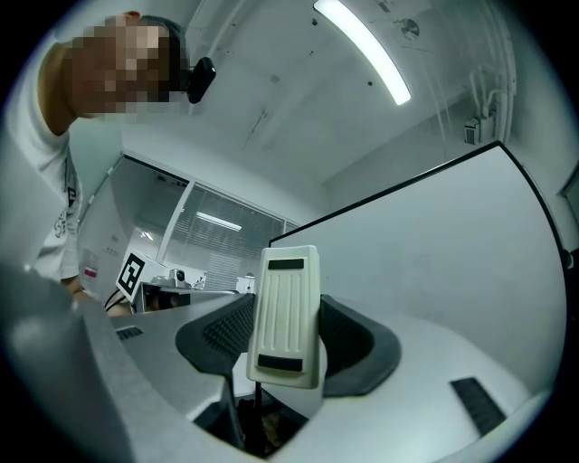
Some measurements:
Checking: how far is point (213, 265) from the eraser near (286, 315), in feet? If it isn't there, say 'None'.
4.5

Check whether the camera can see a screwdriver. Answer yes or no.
No.

